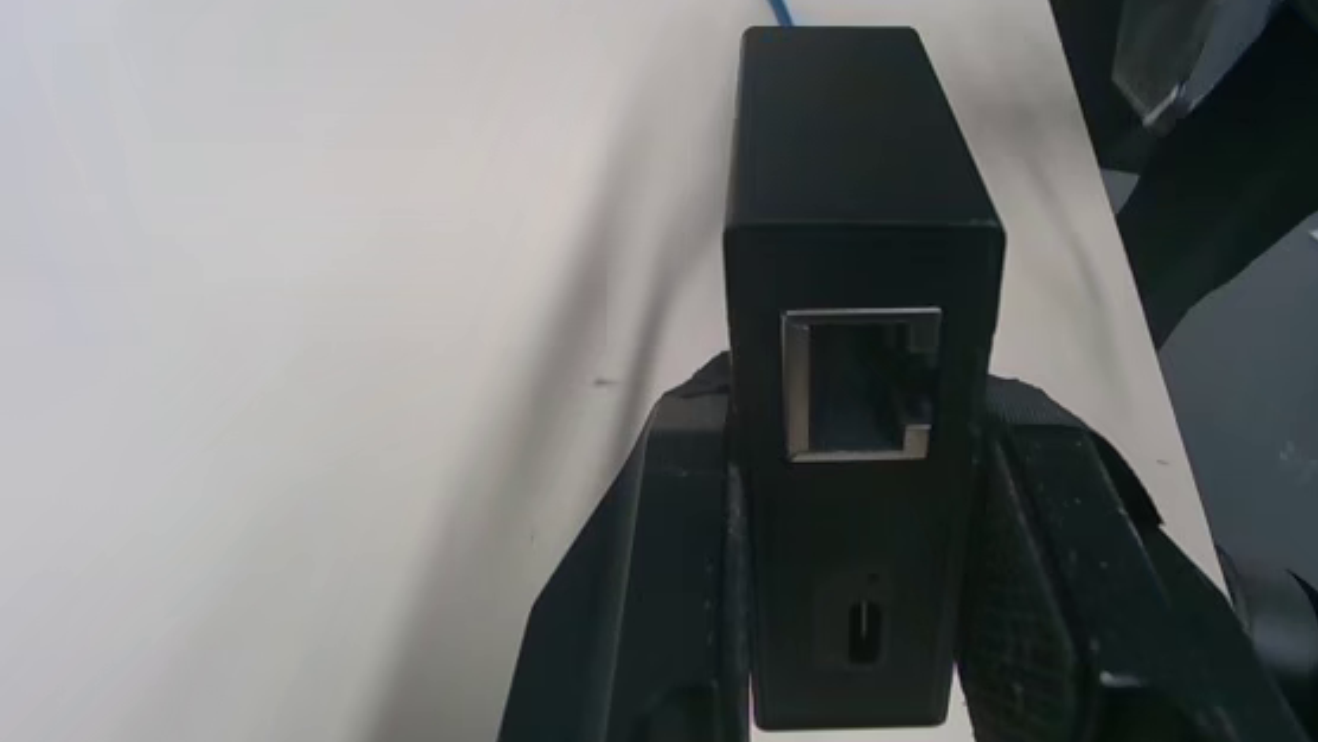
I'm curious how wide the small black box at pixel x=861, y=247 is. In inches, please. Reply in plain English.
0.8 inches

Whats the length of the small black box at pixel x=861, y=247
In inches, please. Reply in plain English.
Estimated 2.9 inches.

